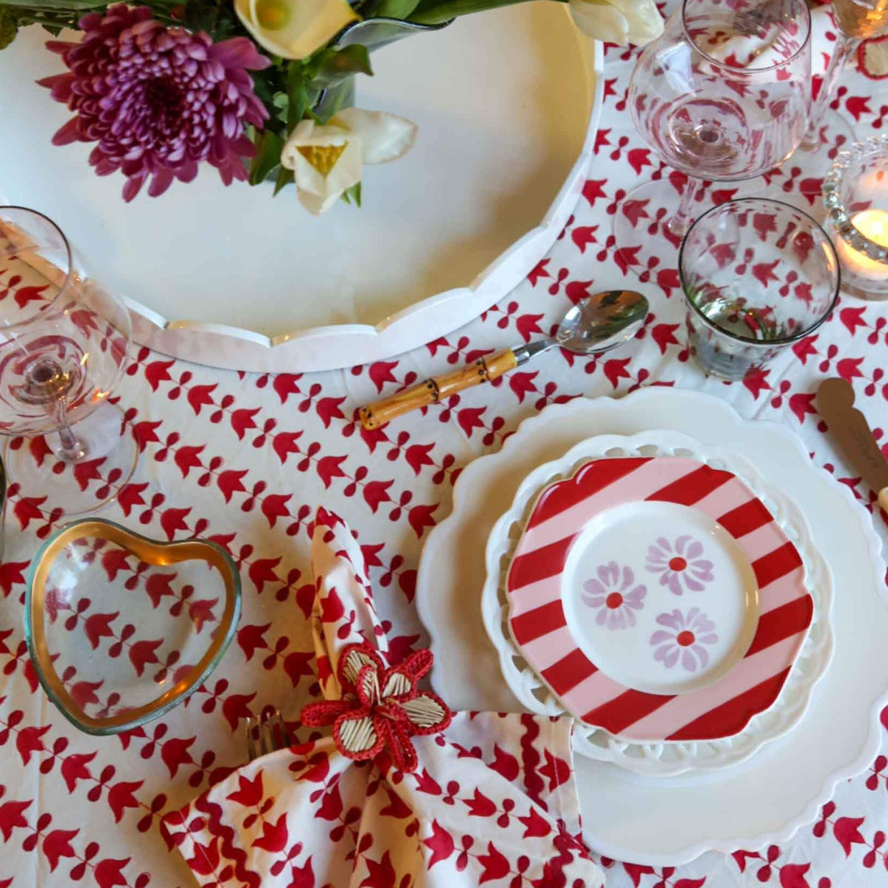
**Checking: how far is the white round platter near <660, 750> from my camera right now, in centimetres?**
It's roughly 72.0 cm from the lens.

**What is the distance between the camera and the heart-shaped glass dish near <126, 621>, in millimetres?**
756 mm, roughly.

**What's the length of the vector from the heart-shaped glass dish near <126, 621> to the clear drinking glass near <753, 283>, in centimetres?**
Roughly 42.2 cm in a straight line.

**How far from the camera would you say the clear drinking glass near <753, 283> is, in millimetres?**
The depth is 841 mm.

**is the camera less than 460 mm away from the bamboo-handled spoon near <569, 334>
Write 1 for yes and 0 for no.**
0

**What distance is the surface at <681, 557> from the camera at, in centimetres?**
Its depth is about 76.1 cm.

